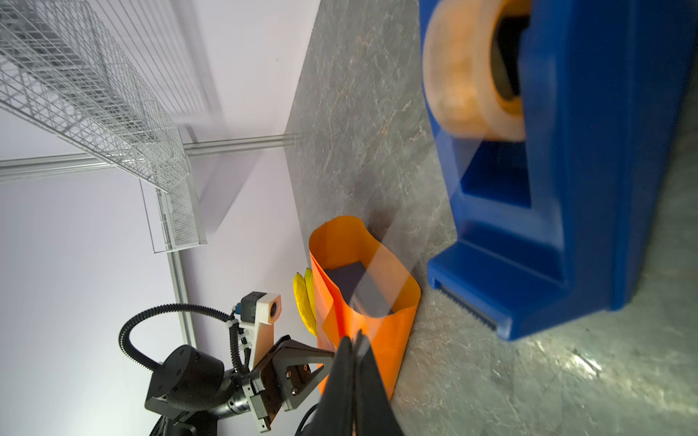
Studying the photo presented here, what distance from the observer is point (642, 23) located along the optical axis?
6.2 cm

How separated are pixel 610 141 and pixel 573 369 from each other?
12.3 cm

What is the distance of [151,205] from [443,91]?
0.908m

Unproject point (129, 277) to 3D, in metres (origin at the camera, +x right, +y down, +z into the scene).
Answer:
(-0.644, 0.181, 0.703)

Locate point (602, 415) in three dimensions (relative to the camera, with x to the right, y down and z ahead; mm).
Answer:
(125, 97, 122)

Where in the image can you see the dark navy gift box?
(345, 277)

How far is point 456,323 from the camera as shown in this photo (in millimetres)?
207

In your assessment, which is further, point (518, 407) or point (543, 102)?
point (518, 407)

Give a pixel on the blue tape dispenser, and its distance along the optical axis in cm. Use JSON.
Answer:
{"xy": [566, 189], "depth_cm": 7.2}

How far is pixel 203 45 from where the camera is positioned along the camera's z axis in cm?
42.0

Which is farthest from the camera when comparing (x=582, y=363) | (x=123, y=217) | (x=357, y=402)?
(x=123, y=217)

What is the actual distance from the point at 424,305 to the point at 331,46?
0.328 m

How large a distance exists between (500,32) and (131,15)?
49.7 centimetres

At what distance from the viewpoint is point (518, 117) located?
0.236ft

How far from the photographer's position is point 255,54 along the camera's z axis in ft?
1.508

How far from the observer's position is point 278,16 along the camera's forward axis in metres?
0.388

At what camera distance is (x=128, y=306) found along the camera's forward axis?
69.4 cm

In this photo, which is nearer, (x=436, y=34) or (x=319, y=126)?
(x=436, y=34)

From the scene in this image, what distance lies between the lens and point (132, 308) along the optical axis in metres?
0.696
